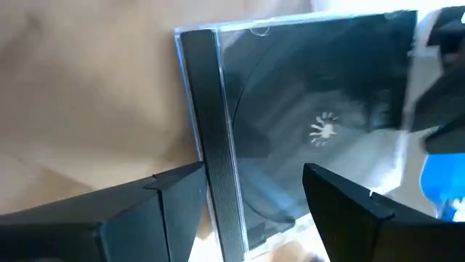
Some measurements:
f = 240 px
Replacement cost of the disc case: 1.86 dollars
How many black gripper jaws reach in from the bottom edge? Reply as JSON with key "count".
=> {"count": 2}
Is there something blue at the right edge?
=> Yes, there is something blue at the right edge.
whats the distance to the case at (312,124) from the gripper fingers
=> 2.4in.
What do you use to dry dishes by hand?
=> A dish towel.
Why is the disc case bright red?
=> It isn't red; it's black and clear.
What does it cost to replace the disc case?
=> Replacing the disc case costs 1.86 dollars.
